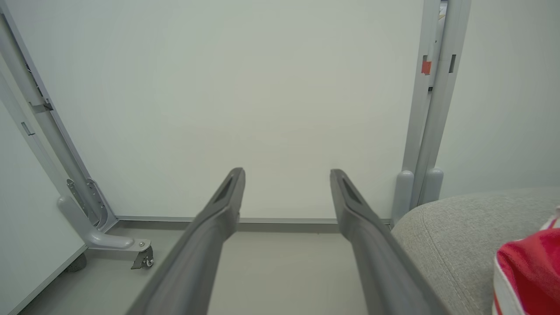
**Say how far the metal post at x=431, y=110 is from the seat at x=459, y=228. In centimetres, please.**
~34.6 cm.

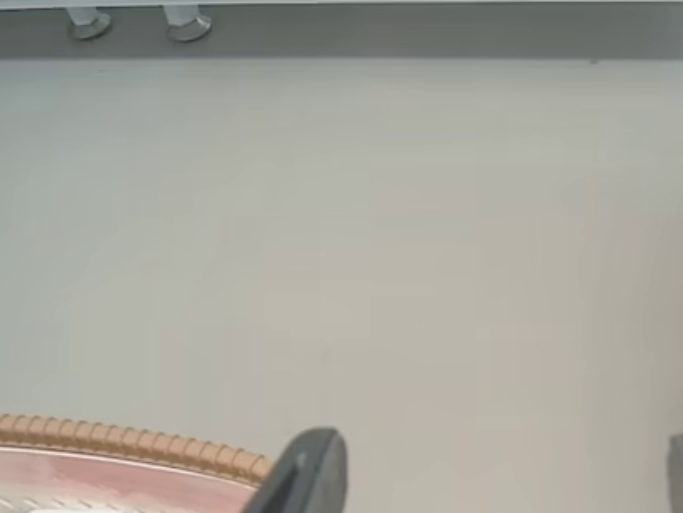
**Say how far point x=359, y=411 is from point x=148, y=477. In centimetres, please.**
~19.2 cm.

